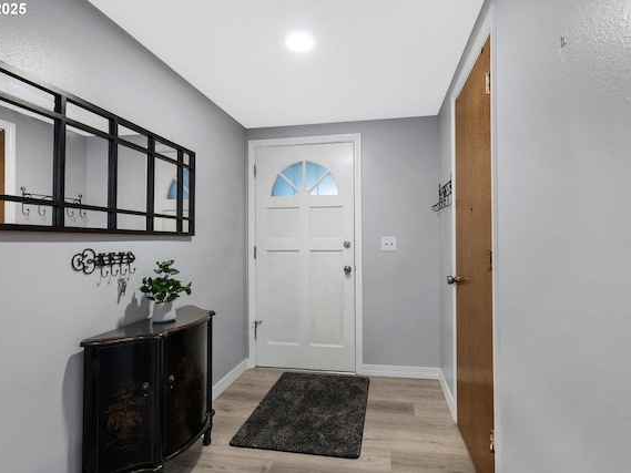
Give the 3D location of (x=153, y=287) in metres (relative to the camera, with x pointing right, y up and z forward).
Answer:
(-0.86, -0.27, 1.77)

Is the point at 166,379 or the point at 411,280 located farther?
the point at 411,280

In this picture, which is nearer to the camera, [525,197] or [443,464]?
[525,197]

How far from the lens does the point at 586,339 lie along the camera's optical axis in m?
0.71

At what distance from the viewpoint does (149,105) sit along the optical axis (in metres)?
1.94

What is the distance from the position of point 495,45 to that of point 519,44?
29 cm

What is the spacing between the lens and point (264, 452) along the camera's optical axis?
1906 millimetres

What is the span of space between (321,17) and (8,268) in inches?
67.8

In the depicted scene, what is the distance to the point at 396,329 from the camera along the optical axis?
9.57 feet

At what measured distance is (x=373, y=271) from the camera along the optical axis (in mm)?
2961

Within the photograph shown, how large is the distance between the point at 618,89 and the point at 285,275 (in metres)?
2.77

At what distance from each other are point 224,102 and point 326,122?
0.93 metres

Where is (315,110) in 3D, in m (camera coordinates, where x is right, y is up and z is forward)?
(0.01, 1.09, 2.76)

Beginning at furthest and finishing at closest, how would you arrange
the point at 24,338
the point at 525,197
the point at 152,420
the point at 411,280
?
the point at 411,280 → the point at 152,420 → the point at 24,338 → the point at 525,197

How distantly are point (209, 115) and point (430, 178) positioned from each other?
1.96 meters

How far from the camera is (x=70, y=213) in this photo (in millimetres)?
1428

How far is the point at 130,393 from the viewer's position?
1.49m

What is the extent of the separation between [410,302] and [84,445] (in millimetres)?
2381

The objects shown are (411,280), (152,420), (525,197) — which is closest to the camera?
(525,197)

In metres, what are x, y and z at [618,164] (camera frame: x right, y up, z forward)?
(0.60, 0.14, 0.61)

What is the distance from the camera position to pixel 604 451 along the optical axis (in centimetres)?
65

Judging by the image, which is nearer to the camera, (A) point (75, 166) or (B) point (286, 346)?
(A) point (75, 166)

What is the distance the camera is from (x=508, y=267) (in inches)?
47.3
